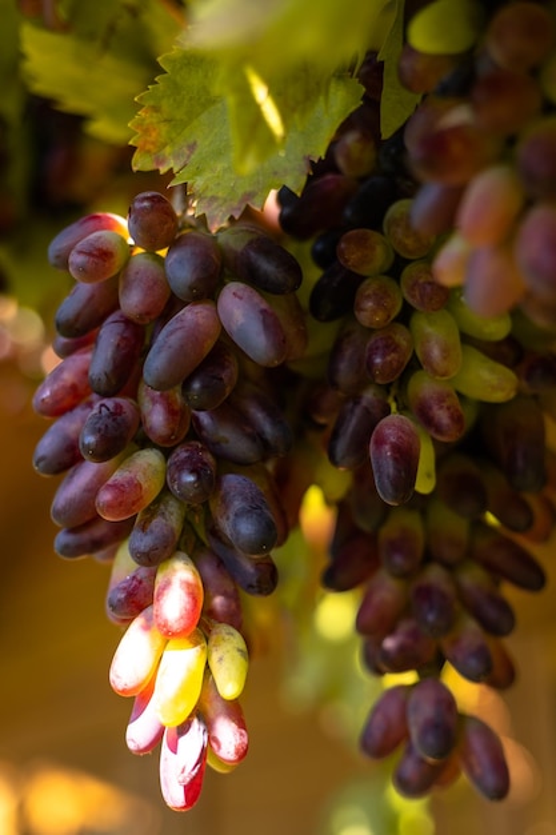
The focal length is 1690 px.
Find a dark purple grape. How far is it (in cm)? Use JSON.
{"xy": [115, 354], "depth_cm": 50.8}
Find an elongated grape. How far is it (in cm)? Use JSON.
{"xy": [182, 344], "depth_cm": 49.2}
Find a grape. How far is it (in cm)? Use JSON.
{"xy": [447, 142], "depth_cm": 42.8}
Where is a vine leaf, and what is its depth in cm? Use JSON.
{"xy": [211, 132], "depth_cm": 52.6}
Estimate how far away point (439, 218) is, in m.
0.440
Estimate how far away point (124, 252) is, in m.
0.522
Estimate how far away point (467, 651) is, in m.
0.571
